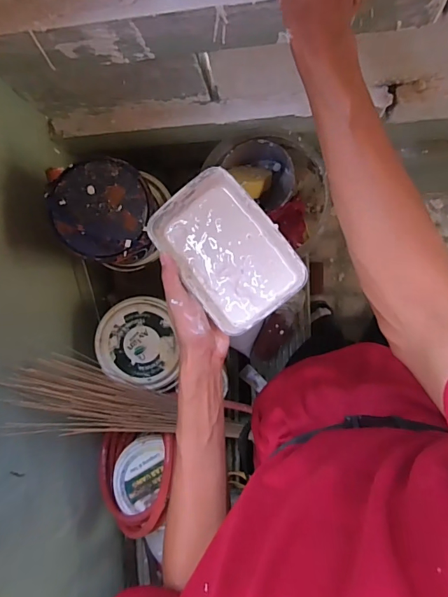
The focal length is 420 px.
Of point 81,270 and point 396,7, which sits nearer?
point 396,7

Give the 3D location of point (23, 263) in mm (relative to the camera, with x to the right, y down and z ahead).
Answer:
(-315, -54, 653)

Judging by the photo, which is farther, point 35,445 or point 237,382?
point 237,382

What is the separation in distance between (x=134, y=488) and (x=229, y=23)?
2.487 feet

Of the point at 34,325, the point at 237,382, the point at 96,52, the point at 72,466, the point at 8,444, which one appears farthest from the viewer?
the point at 237,382

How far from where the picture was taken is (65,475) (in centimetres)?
74.6

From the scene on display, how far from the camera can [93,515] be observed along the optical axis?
836mm

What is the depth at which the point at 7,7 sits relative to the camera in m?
0.446

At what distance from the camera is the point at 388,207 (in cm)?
33.6

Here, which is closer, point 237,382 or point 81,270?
point 81,270

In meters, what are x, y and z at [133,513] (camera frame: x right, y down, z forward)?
(-0.170, 0.404, 0.781)

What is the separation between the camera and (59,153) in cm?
75.9

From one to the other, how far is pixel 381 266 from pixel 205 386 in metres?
0.217

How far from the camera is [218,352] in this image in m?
0.459

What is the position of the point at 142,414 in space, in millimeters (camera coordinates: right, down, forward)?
(-137, 195, 701)

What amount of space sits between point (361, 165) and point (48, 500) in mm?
697

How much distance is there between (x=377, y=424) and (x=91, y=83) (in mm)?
603

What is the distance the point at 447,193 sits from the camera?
1.365 metres

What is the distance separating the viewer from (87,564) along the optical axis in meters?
0.807

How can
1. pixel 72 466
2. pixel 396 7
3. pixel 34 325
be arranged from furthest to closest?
pixel 72 466 → pixel 34 325 → pixel 396 7

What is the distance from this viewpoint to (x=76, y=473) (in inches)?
30.82

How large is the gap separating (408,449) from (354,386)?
12.2cm

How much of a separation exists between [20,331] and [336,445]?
1.616ft
